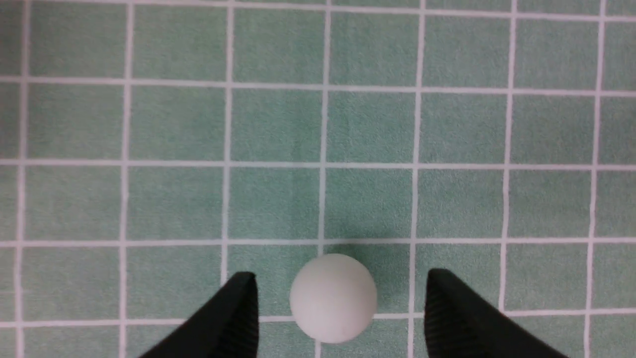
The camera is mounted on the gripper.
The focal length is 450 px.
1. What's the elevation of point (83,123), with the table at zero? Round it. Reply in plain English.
Its height is 0.00 metres.
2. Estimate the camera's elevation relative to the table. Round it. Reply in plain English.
The camera is at 0.23 metres.
